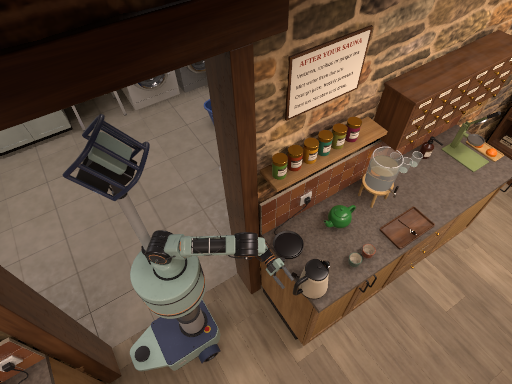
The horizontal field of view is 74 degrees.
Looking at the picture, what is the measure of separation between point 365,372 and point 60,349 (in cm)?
192.8

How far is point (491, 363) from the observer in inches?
94.35

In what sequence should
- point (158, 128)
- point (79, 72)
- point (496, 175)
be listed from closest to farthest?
1. point (79, 72)
2. point (496, 175)
3. point (158, 128)

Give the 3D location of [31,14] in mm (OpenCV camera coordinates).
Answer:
(-521, -412, 791)

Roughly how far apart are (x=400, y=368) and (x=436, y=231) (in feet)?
3.286

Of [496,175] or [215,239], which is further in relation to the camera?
[496,175]

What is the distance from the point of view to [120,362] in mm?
2456

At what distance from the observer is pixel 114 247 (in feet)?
9.978

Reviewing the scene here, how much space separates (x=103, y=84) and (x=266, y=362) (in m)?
2.179

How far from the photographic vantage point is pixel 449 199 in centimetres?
219.8

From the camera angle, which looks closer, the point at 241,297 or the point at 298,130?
the point at 298,130

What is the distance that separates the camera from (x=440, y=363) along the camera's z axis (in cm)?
240.4

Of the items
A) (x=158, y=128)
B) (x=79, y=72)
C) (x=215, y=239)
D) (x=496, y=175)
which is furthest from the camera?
(x=158, y=128)

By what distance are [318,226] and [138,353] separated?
1451 mm

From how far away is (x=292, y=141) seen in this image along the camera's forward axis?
1.661 metres

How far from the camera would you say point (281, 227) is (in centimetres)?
209.7

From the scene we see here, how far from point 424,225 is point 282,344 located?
1309 mm

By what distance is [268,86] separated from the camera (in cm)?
133.7

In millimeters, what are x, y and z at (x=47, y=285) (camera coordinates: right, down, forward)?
(-1731, 776, 2833)

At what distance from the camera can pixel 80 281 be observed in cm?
284.9

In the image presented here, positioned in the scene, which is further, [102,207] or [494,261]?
[102,207]

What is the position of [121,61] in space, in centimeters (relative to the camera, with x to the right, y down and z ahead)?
(-36.9, -35.8, 93.5)

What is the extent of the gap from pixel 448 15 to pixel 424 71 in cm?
27.0
